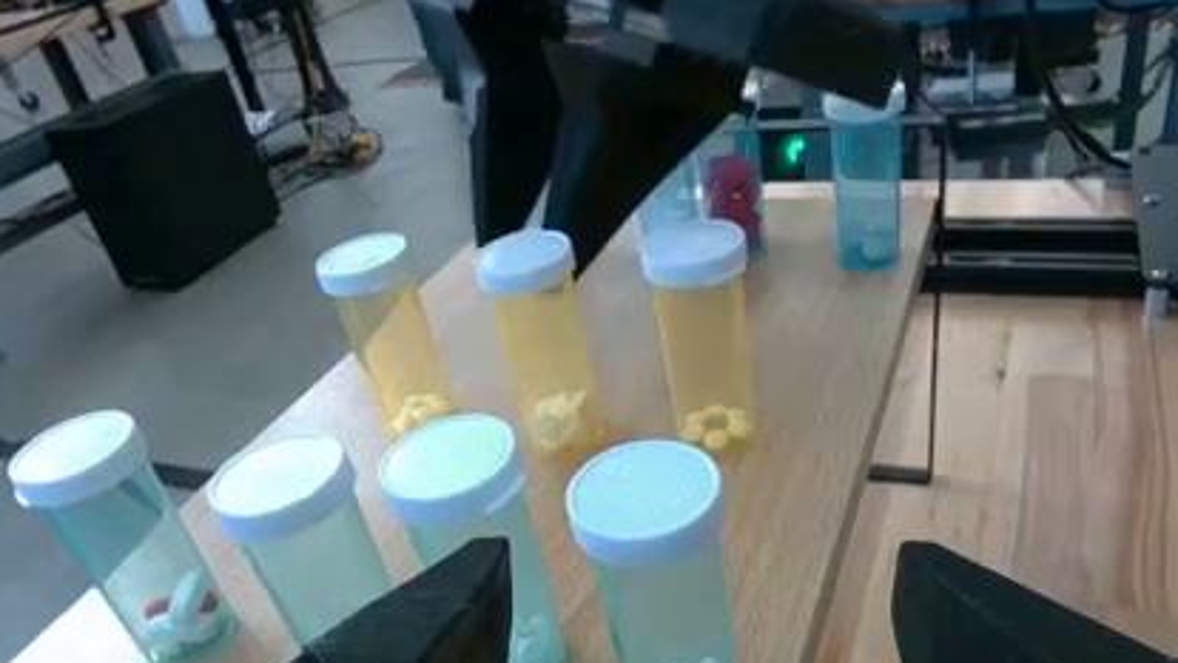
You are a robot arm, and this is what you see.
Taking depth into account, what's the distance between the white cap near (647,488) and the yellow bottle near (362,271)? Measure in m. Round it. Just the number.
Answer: 0.14
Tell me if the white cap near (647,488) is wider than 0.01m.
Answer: Yep.
